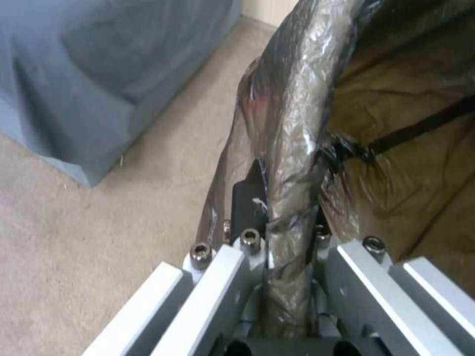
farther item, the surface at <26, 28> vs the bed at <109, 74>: bed at <109, 74>
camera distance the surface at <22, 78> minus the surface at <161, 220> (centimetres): -18.6
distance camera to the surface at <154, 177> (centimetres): 57.0
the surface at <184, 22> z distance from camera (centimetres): 56.0
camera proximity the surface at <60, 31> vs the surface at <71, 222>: surface at <60, 31>
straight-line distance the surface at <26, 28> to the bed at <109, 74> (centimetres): 11.2
